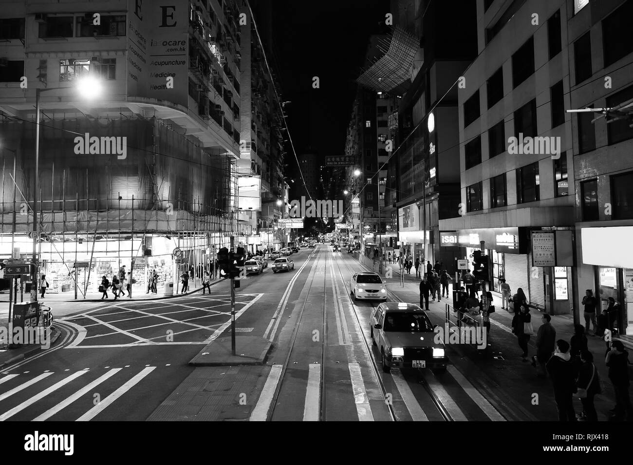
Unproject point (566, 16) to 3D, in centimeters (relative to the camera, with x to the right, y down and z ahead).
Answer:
(982, -851, 1419)

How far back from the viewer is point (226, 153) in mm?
43344

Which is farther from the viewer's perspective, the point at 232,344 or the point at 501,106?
the point at 501,106

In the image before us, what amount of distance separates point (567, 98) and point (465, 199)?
12624 millimetres

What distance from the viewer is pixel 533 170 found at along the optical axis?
58.5ft

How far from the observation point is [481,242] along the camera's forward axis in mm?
15172

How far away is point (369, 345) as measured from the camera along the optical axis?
11984 millimetres

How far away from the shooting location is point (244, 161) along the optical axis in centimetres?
5603

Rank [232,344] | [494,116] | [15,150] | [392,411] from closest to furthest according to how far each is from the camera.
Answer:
1. [392,411]
2. [232,344]
3. [494,116]
4. [15,150]

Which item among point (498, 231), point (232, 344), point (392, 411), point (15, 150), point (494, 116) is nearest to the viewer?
point (392, 411)

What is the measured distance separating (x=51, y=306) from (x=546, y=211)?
25.9 m

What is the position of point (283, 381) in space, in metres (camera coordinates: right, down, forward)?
(-0.82, 3.70, 8.97)

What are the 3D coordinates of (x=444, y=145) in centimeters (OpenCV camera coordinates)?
(1138, -776, 3209)

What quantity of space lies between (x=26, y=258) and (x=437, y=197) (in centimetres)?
3242

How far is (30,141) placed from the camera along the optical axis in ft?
91.8

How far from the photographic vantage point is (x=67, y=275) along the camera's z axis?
26000mm

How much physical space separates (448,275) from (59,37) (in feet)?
112

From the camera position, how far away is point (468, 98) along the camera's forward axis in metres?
25.6

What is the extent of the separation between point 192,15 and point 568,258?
3294 cm

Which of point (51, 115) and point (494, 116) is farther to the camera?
point (51, 115)

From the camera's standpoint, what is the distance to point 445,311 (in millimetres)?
17828

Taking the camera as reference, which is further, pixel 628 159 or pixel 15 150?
pixel 15 150

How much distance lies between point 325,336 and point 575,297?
969 centimetres
